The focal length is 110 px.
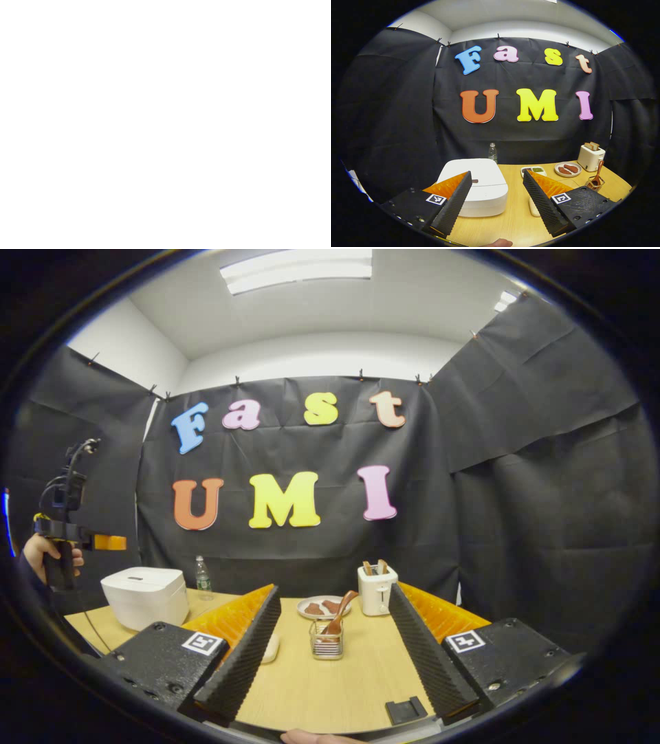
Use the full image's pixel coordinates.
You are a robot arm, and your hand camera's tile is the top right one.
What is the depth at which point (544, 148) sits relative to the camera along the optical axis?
78.6 centimetres

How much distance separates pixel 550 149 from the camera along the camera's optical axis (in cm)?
77.9

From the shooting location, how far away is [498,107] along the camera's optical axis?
821 mm

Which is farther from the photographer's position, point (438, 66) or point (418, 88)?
point (438, 66)

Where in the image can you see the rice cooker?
[482, 190]

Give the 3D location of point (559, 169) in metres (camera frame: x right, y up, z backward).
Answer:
(0.404, -0.335, -0.548)

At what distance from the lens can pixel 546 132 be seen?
0.781 m

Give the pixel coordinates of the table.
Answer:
[514, 220]

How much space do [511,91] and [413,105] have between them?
2.501 feet

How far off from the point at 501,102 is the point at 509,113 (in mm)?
110

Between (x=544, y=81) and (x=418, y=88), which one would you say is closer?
(x=418, y=88)

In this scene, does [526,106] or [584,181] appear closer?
[584,181]

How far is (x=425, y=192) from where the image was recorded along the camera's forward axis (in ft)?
0.210

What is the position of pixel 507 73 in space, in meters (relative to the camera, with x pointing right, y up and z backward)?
(0.088, 0.457, -0.802)

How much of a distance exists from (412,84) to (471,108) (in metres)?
0.538

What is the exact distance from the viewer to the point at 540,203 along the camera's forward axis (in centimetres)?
7.0

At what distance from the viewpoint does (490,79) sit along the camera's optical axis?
0.817 m

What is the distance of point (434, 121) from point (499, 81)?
0.654 meters

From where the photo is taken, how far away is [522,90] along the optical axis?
793mm
